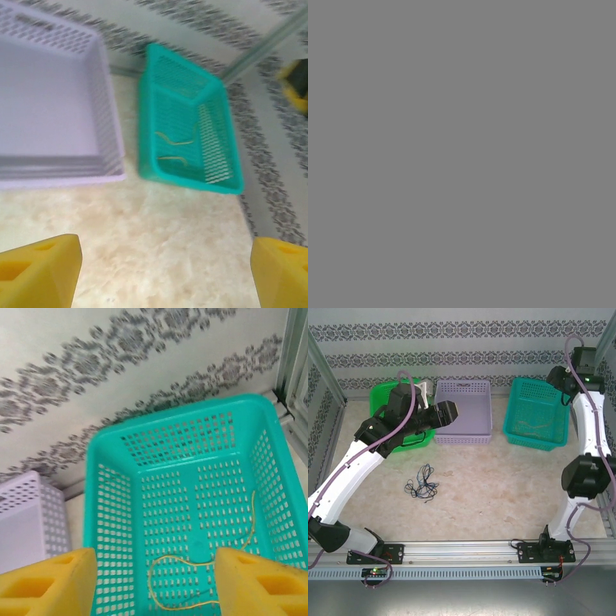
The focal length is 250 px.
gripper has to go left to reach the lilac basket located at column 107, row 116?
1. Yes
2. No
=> 1. Yes
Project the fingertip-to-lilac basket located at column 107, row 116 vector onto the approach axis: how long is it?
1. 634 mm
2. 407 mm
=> 2. 407 mm
